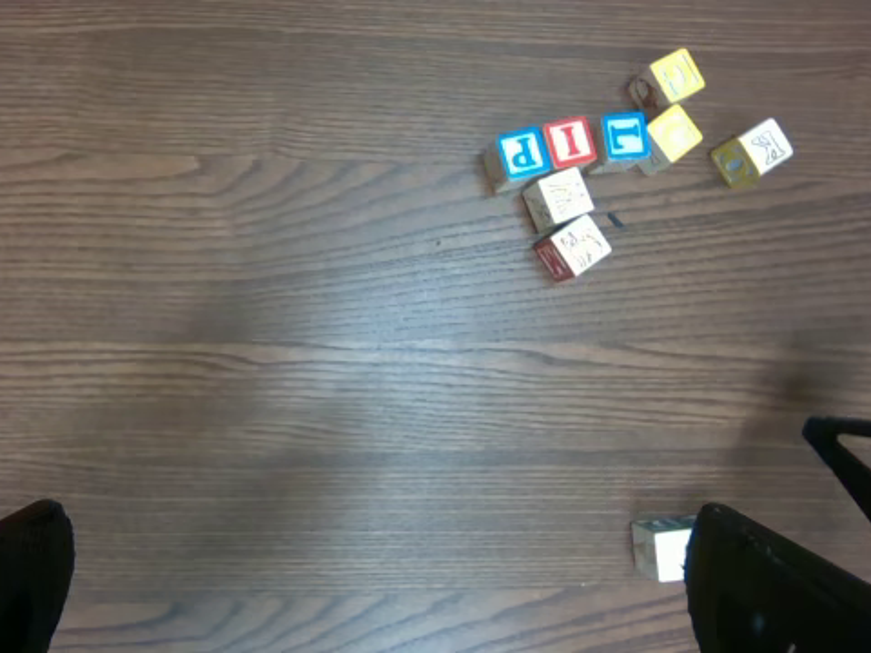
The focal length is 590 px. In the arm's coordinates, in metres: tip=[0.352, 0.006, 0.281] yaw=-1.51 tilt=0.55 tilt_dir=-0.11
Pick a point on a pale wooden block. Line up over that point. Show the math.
Pale wooden block: at (661, 536)
Where the gripper would land: (319, 418)
Error right in the picture ≈ 0.216 m
Error up in the picture ≈ -0.071 m
Picture right, in the arm's axes = (cos(yaw), sin(yaw)) = (cos(-1.51), sin(-1.51)) = (0.061, -0.998)
Picture up, in the arm's axes = (-sin(yaw), cos(yaw)) = (0.998, 0.061)
Move = error right * picture right + error up * picture up = 0.216 * (0.061, -0.998) + (-0.071) * (0.998, 0.061) = (-0.058, -0.220) m
Target = tip + move = (0.352, 0.006) + (-0.058, -0.220) = (0.294, -0.214) m
Distance to move = sqrt((-0.058)^2 + (-0.220)^2) = 0.228 m
Lined up before the move (within 0.02 m)? 0.228 >= 0.02, so no
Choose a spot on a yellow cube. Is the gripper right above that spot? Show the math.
Yellow cube: at (668, 82)
Where the gripper would land: (319, 418)
Error right in the picture ≈ 0.226 m
Error up in the picture ≈ 0.225 m
Picture right, in the arm's axes = (cos(yaw), sin(yaw)) = (cos(-1.51), sin(-1.51)) = (0.061, -0.998)
Picture up, in the arm's axes = (-sin(yaw), cos(yaw)) = (0.998, 0.061)
Move = error right * picture right + error up * picture up = 0.226 * (0.061, -0.998) + 0.225 * (0.998, 0.061) = (0.238, -0.212) m
Target = tip + move = (0.352, 0.006) + (0.238, -0.212) = (0.590, -0.206) m
Distance to move = sqrt(0.238^2 + (-0.212)^2) = 0.319 m
Lined up (within 0.02 m)? 0.319 >= 0.02, so no
